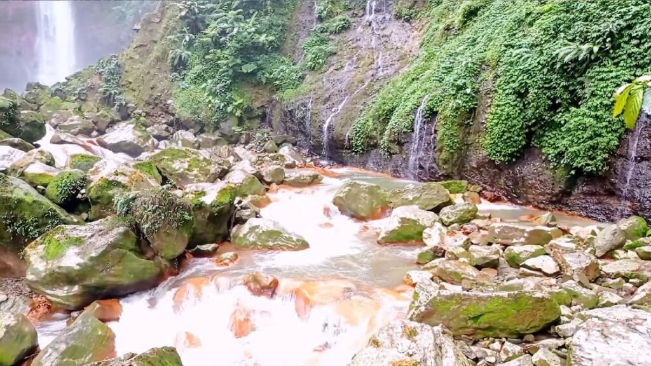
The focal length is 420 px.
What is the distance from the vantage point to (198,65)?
18.8 metres

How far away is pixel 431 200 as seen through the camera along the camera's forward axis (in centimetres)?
771

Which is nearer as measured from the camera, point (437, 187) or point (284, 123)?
point (437, 187)

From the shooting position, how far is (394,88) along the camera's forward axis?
12664mm

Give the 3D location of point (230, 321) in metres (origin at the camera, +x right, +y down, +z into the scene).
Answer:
(-1.14, 1.67, 5.03)

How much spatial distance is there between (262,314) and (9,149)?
827 cm

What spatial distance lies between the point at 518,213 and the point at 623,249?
259cm

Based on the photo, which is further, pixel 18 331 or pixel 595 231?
pixel 595 231

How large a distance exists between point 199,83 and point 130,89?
4039 mm

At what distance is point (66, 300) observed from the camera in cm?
521

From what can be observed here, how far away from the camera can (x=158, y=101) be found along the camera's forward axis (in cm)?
1922

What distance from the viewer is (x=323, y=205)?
8.84 metres

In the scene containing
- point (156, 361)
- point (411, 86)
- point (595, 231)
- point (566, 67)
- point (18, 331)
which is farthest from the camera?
point (411, 86)

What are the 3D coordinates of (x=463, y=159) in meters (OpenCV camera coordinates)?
(3.15, -0.53, 9.55)

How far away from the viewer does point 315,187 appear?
34.1ft

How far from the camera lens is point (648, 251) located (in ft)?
15.9

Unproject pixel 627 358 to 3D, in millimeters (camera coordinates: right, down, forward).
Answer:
(1888, 1096, 2613)

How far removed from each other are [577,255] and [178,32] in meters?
20.0

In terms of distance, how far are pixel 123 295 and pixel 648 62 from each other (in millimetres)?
8719

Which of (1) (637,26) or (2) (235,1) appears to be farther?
(2) (235,1)

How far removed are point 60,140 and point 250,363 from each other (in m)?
12.5

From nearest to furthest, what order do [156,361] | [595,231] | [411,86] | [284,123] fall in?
1. [156,361]
2. [595,231]
3. [411,86]
4. [284,123]

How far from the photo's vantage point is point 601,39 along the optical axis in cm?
729
